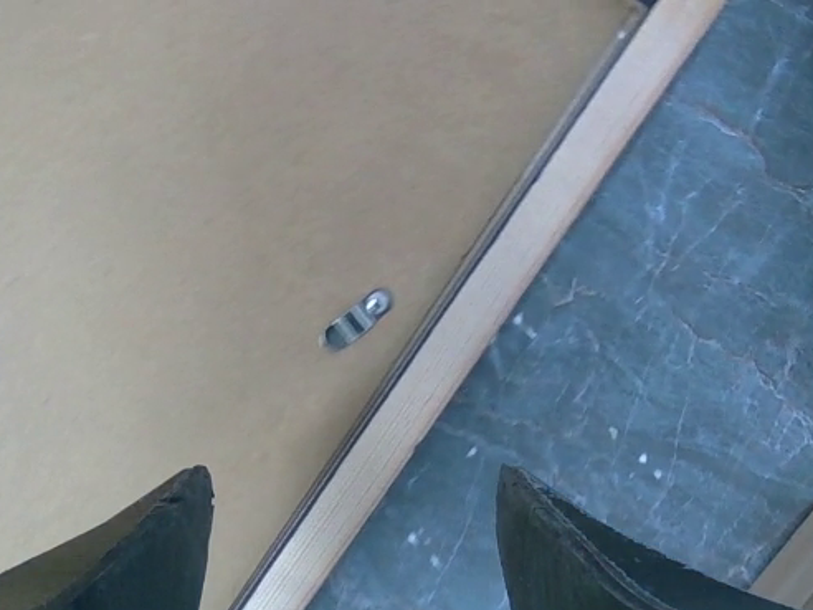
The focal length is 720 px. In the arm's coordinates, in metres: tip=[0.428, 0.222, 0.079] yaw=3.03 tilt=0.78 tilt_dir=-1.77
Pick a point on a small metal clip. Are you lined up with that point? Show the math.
Small metal clip: at (359, 318)
Spot straight below the gripper: (337, 436)
Error right in the picture ≈ 0.006 m
Error up in the picture ≈ 0.034 m
Picture right, in the arm's axes = (cos(yaw), sin(yaw)) = (cos(3.03), sin(3.03)) = (-0.994, 0.111)
Picture up, in the arm's axes = (-sin(yaw), cos(yaw)) = (-0.111, -0.994)
Move = error right × picture right + error up × picture up = 0.006 × (-0.994, 0.111) + 0.034 × (-0.111, -0.994) = (-0.010, -0.033) m
Goal = tip + move = (0.428, 0.222) + (-0.010, -0.033) = (0.418, 0.189) m
Distance to move = √((-0.010)² + (-0.033)²) = 0.034 m
Lined up (within 0.02 m)? 0.034 ≥ 0.02, so no
